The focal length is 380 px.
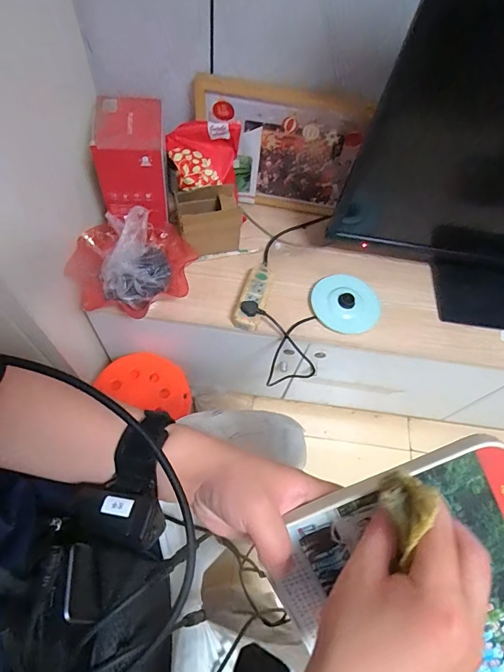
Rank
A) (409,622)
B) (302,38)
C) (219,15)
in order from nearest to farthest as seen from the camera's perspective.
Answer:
(409,622), (219,15), (302,38)

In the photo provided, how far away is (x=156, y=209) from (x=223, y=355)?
1.285 feet

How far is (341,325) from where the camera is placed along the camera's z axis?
836 mm

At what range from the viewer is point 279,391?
1.126 meters

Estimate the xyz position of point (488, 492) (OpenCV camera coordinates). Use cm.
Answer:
(16.8, 11.1, 27.2)

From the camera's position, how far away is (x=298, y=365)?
0.923 meters

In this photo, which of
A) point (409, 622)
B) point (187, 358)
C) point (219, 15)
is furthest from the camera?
point (187, 358)

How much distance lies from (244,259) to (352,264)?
0.253 meters

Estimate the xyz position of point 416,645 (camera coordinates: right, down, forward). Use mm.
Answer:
(82, 154, 192)

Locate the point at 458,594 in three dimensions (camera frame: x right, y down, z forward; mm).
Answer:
(109, 137, 204)

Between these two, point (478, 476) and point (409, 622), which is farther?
point (478, 476)

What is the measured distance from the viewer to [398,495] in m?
0.240

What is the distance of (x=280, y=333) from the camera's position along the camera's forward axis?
822mm

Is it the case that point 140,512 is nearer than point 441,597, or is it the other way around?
point 441,597

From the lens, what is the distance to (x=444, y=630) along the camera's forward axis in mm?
190

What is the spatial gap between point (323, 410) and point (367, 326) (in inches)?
20.38

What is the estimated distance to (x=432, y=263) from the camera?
91.3cm

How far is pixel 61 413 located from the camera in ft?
1.012

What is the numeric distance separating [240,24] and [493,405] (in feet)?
3.477

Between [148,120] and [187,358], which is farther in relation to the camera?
[187,358]

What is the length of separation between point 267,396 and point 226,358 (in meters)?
0.228

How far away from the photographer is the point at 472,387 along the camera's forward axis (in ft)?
3.219

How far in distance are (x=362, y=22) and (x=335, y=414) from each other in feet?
3.386
